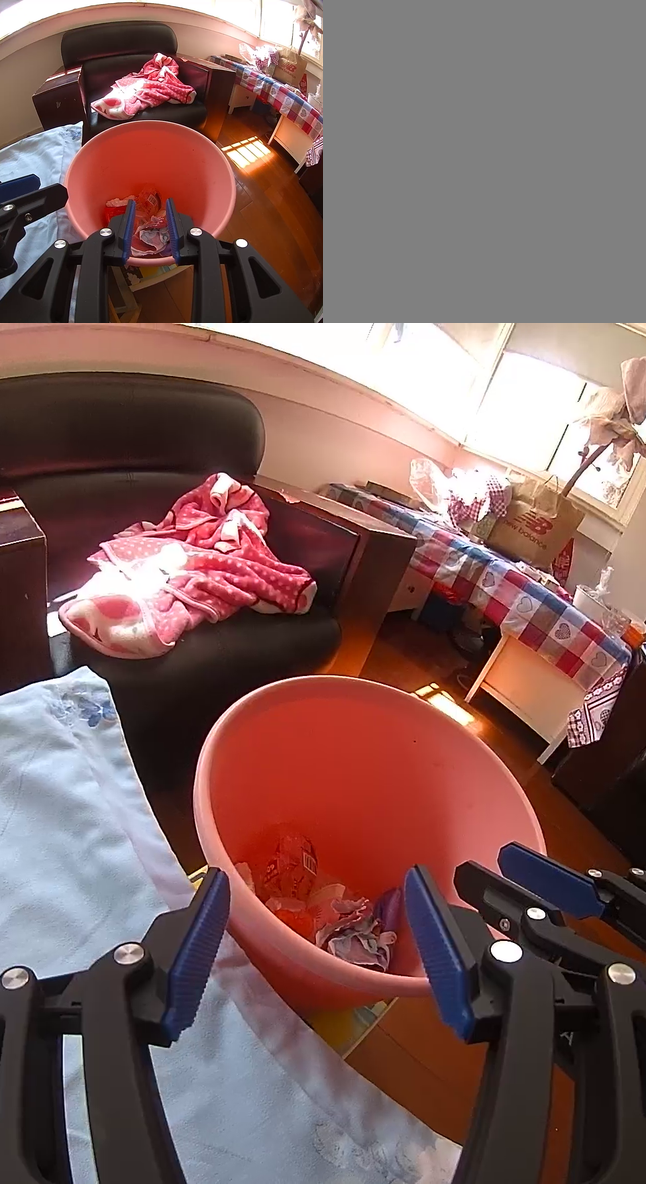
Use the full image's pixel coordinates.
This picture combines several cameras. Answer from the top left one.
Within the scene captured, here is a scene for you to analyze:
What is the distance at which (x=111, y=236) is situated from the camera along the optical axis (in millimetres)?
71

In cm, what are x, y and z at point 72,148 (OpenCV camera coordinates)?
(-18.4, -2.8, 27.8)

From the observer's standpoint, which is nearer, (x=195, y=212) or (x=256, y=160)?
(x=195, y=212)

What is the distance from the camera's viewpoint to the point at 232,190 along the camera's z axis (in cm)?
17.2

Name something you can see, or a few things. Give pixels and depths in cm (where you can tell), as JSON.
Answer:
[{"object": "pink basin", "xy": [149, 161], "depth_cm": 30.2}, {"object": "checked tablecloth", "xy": [293, 99]}, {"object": "black armchair", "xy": [124, 49], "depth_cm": 79.1}, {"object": "brown paper bag", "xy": [291, 64]}]

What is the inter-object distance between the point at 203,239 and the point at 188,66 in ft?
2.797

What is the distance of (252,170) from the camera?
0.910m

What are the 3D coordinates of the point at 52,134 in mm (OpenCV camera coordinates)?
(-236, -61, 270)

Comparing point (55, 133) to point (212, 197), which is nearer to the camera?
point (212, 197)

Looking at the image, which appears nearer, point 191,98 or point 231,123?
point 191,98

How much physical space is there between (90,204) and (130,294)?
39.2 cm

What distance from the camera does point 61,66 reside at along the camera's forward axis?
78.2cm

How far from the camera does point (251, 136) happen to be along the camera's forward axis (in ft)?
3.858

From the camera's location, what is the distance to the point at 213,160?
0.231 meters

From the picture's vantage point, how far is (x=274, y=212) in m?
0.689

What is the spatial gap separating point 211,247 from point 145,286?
372mm

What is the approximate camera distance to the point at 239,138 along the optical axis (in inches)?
44.94

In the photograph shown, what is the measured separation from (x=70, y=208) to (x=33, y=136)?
0.258 metres
